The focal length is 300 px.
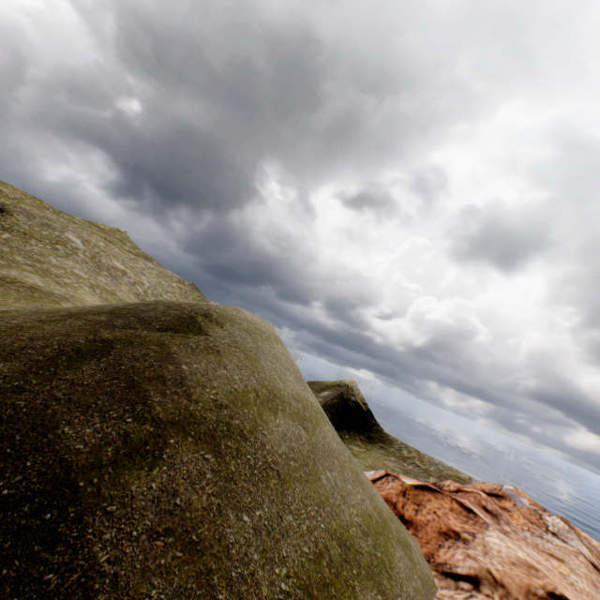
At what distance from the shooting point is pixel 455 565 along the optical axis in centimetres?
956

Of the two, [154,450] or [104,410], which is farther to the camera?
[104,410]

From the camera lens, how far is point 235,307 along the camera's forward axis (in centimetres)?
1134

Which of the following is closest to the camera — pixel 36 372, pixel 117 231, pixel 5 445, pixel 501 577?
pixel 5 445

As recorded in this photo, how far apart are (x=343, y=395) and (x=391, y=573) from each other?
2211cm

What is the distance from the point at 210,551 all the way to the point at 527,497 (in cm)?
2307

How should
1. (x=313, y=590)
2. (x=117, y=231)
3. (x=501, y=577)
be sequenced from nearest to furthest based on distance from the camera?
1. (x=313, y=590)
2. (x=501, y=577)
3. (x=117, y=231)

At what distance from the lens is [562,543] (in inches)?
591

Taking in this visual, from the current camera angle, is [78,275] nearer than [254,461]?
No

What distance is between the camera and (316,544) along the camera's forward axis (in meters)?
5.65

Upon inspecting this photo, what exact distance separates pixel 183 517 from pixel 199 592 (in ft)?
3.00

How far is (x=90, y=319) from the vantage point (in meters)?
8.80

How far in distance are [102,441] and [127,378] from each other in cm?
149

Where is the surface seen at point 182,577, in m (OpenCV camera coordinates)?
(-1.58, 3.72, 4.02)

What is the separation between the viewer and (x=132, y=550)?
401 cm

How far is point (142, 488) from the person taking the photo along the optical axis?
462cm

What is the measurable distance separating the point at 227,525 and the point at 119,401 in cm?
298

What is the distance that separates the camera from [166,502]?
462cm

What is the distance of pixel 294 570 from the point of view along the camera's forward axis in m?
5.03

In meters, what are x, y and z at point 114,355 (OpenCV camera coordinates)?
(-4.25, 1.28, 6.89)

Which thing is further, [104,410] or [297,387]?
[297,387]

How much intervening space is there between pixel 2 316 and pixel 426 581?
48.8ft

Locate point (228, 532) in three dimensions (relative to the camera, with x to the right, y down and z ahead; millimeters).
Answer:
(-1135, 3686, 4746)
